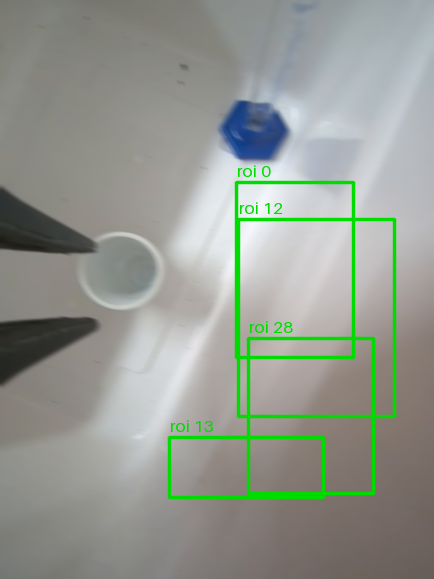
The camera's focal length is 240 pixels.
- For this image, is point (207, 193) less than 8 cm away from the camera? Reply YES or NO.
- NO.
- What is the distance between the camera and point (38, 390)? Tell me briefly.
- Somewhere near 18.2 cm.
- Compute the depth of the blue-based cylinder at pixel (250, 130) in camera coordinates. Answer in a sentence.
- That's 16.0 cm.
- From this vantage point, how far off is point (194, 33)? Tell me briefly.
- About 16.6 cm from the camera.
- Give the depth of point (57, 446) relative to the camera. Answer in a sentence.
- It's 18.7 cm away.
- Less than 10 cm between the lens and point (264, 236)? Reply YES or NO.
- NO.
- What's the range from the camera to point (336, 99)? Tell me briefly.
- Close to 16.6 cm.
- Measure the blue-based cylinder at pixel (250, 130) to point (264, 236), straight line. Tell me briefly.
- Straight line: 7.0 cm.
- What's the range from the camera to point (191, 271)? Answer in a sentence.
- It's about 17.3 cm away.
